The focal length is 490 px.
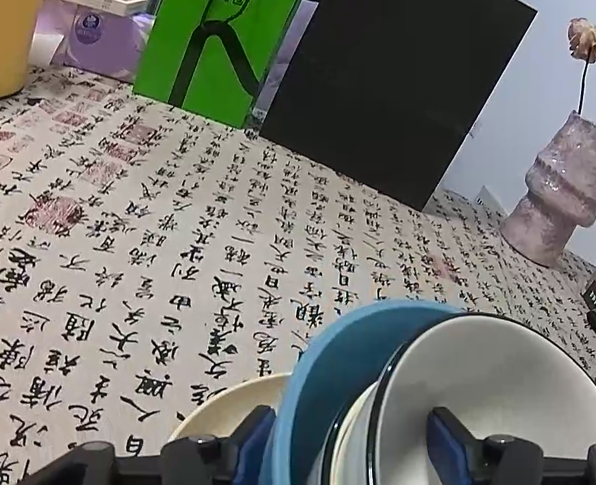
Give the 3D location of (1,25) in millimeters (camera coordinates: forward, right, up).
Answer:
(444, -348, 259)

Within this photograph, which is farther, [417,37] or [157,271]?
[417,37]

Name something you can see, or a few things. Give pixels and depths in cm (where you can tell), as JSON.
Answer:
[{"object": "black bag", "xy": [396, 93], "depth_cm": 62.9}, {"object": "vase", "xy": [571, 184], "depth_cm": 66.3}, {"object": "tablecloth", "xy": [97, 229], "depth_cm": 37.5}, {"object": "white bowl", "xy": [500, 385], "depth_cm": 15.3}, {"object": "blue bowl", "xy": [311, 385]}, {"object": "green bag", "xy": [221, 21], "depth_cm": 61.6}]

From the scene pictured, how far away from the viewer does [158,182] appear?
47.5cm

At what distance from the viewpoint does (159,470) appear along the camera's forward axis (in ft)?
0.298

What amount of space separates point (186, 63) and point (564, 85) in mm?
1381

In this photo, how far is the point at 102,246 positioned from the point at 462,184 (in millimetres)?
1841

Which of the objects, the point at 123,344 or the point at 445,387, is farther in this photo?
the point at 123,344

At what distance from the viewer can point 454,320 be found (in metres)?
0.139

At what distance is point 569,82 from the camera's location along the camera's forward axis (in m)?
1.422

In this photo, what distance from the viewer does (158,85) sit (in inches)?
26.04

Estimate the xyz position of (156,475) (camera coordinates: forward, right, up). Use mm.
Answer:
(90, -31, -47)

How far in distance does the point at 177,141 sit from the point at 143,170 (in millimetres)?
100

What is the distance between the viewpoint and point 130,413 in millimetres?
250

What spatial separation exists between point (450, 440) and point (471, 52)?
597mm

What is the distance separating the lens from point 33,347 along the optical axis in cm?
25.8

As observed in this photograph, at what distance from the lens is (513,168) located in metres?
1.613

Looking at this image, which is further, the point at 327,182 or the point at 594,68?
the point at 594,68
